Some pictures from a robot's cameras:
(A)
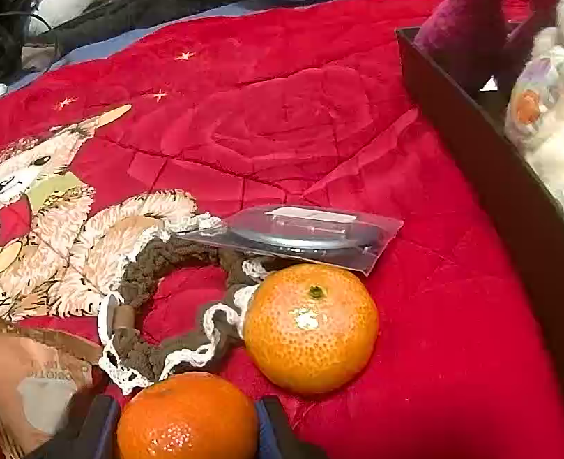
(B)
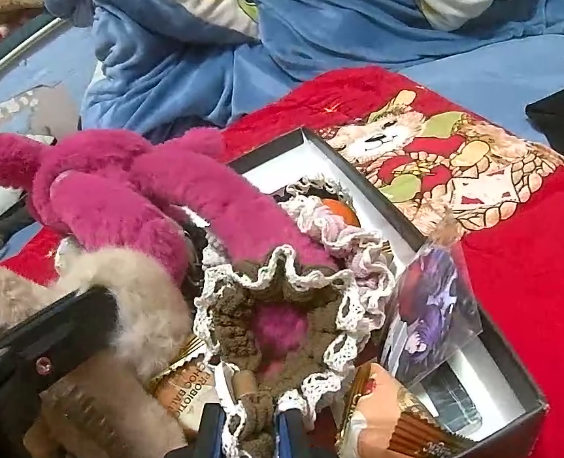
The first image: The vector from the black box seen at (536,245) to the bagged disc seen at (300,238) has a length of 8cm.
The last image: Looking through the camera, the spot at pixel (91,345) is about 11cm away.
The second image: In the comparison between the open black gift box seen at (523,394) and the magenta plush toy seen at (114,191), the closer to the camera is the open black gift box.
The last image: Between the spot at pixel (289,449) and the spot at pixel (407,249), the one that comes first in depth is the spot at pixel (289,449).
